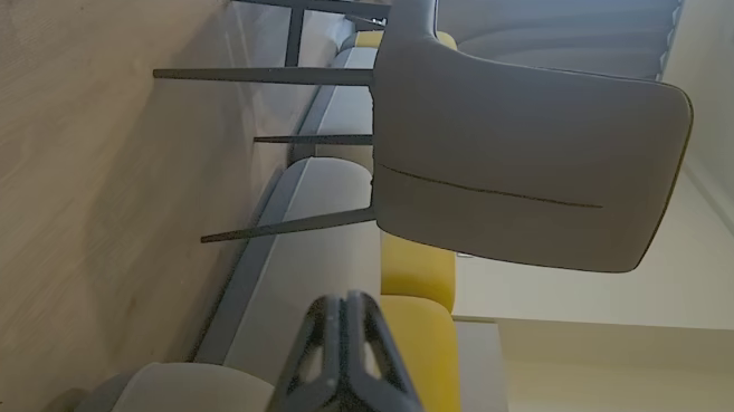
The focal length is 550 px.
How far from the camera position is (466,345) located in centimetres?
258.2

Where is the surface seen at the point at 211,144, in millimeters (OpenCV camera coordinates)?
(-375, -148, 1319)

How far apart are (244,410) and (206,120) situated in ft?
2.590

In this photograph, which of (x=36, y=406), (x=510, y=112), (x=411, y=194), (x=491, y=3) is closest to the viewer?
(x=36, y=406)

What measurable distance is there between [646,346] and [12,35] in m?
2.990

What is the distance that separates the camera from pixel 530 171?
1.005 metres

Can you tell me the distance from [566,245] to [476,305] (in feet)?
5.837

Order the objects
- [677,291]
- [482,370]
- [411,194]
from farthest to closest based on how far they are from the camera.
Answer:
[677,291]
[482,370]
[411,194]

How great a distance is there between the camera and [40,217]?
0.728 metres

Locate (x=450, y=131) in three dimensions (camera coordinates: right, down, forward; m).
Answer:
(0.154, -0.139, 1.026)

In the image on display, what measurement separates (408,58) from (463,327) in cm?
189.1

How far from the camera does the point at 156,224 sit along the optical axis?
1.056m

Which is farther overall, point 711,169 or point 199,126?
point 711,169

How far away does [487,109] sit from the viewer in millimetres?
995

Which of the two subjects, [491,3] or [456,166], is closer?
[456,166]

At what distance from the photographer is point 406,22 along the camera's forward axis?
3.845 ft

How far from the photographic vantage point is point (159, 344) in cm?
105.3

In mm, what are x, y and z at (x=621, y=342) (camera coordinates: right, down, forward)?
(1314, 705, 2794)

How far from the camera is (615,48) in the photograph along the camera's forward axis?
377.1cm

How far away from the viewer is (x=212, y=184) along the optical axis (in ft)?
4.376

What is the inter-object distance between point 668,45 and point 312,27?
281.3cm

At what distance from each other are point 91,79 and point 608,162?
0.861 m

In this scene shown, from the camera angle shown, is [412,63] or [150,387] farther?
[412,63]
